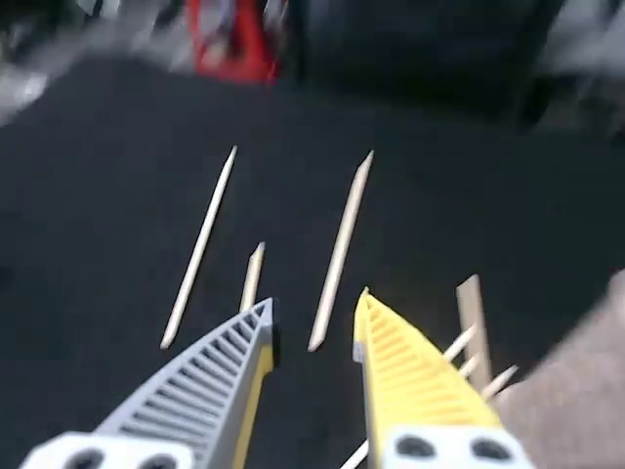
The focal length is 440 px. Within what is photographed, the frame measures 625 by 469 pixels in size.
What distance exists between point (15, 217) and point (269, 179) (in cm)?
21.1

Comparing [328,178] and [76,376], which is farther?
[328,178]

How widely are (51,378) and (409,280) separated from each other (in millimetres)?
253

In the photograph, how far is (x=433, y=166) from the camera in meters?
0.387

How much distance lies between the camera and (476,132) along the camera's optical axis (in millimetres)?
408

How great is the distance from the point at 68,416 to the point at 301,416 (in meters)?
0.147

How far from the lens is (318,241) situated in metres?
0.345

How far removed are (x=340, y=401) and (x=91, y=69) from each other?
419mm

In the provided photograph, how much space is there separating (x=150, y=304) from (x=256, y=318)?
9.03 inches

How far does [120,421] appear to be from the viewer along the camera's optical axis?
3.15 inches

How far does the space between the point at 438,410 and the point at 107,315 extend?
0.286 m

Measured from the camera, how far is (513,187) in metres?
0.371

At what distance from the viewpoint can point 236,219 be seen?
360 millimetres

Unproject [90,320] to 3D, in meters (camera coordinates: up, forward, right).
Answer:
(-0.065, 0.315, -0.149)

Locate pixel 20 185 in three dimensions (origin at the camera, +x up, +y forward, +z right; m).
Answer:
(0.038, 0.387, -0.244)

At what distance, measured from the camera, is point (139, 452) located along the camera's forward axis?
0.230 ft

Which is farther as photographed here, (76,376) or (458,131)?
(458,131)

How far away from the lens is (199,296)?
0.323 metres

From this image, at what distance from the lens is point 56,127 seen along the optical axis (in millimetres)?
425

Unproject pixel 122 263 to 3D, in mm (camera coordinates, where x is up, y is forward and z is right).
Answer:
(-26, 340, -137)
